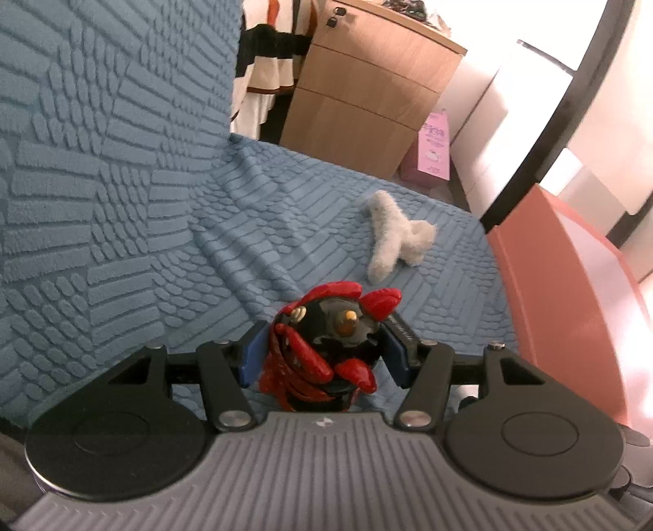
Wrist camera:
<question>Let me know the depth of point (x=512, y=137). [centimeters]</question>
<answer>95.3 centimeters</answer>
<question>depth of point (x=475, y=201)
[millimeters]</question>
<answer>1144 millimeters</answer>
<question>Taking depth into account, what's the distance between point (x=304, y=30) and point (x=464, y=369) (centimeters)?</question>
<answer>103.4 centimeters</answer>
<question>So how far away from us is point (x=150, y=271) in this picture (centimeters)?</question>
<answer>21.2 centimeters</answer>
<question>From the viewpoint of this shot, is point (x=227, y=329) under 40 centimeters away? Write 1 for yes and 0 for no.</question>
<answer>1</answer>
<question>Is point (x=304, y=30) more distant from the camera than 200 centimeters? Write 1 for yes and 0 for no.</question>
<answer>0</answer>
